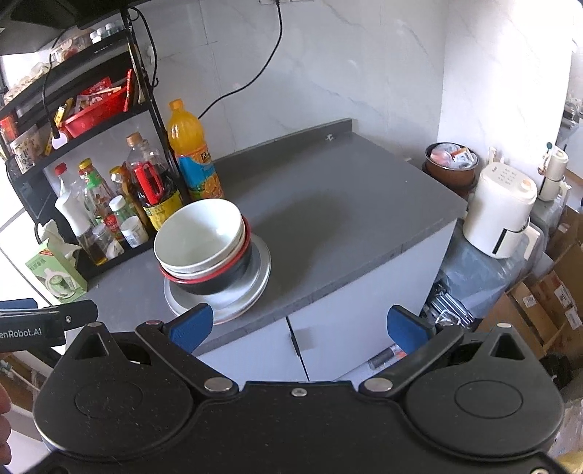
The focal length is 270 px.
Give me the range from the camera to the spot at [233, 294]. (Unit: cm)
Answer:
41.7 centimetres
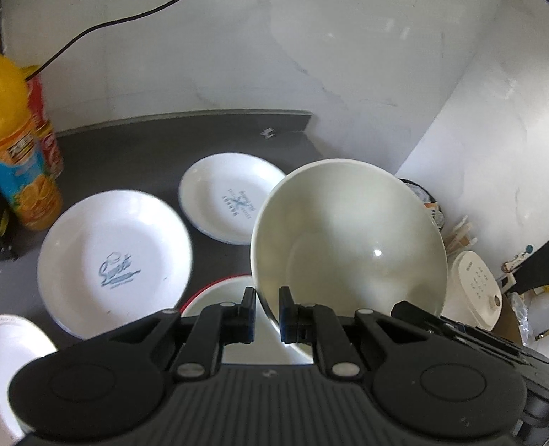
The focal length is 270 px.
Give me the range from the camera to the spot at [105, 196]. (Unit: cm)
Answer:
31.1 centimetres
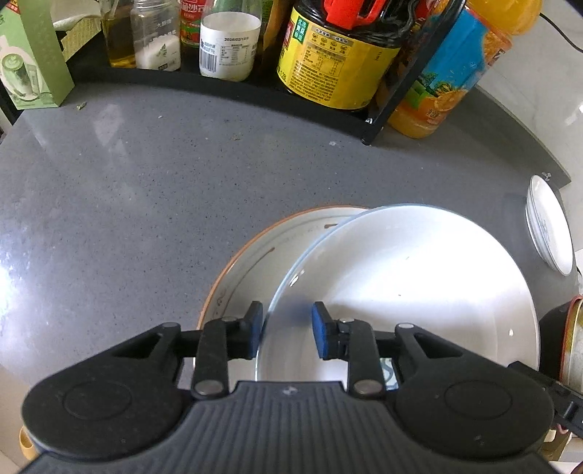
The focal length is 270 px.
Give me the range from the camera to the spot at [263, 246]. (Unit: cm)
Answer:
16.0 centimetres
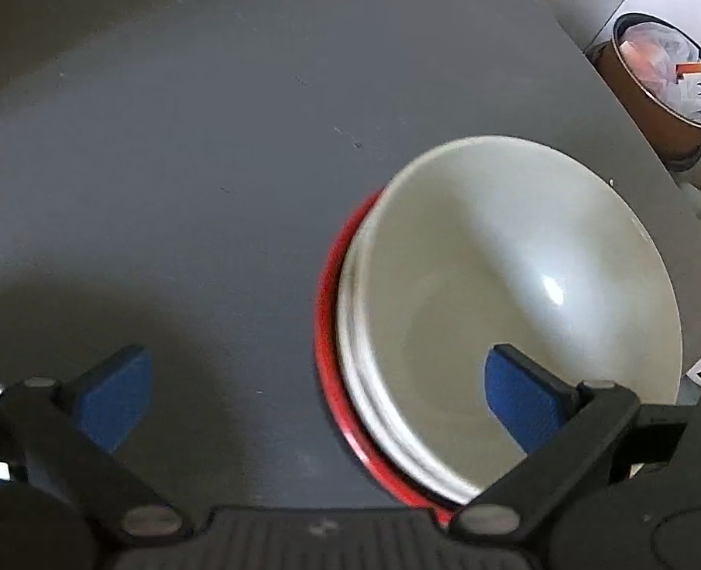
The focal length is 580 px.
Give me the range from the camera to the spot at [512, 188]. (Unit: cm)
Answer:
25.1 centimetres
